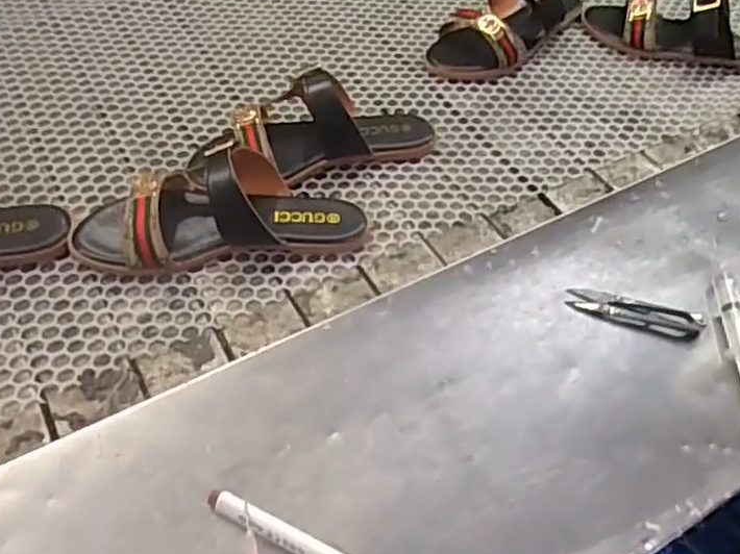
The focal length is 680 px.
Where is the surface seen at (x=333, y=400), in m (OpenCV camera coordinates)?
(-0.025, 0.084, 0.464)

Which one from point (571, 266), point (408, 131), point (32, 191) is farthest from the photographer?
point (408, 131)

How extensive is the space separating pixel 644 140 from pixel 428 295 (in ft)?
1.13

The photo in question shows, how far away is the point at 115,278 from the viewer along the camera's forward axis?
55.7 cm

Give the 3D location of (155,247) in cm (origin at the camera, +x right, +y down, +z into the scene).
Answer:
(-16.8, -2.3, 53.4)

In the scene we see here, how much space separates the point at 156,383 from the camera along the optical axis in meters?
0.50

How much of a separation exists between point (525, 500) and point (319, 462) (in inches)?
5.28

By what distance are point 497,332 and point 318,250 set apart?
0.567 feet

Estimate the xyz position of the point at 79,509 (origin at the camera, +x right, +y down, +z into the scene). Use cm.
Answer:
(-17.5, 14.0, 41.0)

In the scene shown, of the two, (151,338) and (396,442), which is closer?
(396,442)

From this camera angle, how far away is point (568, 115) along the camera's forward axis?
72.0 centimetres

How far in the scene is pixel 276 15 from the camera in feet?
2.67

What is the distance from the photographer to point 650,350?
51.0 centimetres

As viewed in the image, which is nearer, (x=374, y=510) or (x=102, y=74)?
(x=374, y=510)

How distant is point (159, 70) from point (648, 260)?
0.53 meters

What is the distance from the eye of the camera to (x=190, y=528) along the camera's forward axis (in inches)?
16.04

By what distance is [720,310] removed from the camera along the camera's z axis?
53.2cm

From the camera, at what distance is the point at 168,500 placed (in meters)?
0.41

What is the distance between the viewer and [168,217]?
55.7 centimetres

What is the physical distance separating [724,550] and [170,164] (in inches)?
22.71

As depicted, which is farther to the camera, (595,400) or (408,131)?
(408,131)

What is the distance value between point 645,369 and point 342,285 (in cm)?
24.4

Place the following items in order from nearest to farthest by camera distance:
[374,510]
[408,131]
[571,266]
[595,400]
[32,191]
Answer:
[374,510]
[595,400]
[571,266]
[32,191]
[408,131]
